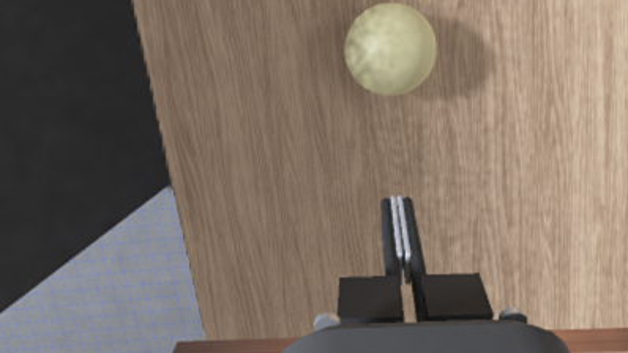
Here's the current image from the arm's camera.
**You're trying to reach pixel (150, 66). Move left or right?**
Left, I think.

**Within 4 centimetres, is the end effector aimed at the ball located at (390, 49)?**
yes

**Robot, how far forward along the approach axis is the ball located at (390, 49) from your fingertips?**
Looks like 114 millimetres.

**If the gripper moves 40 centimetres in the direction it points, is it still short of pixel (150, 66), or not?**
no

